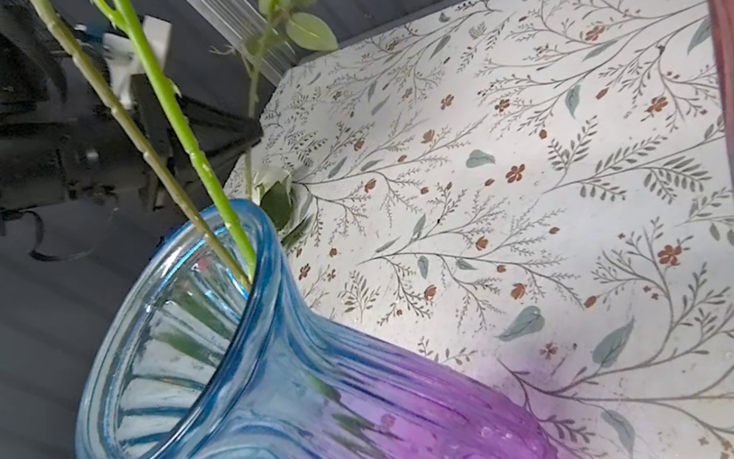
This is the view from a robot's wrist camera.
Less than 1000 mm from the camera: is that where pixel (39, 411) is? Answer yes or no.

Yes.

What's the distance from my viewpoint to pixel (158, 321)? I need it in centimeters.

23 cm.

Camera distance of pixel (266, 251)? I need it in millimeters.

182 mm.

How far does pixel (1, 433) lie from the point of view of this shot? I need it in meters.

0.69 m.

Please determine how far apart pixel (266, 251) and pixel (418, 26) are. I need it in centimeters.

56 cm.

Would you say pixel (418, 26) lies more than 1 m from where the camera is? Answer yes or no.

No.

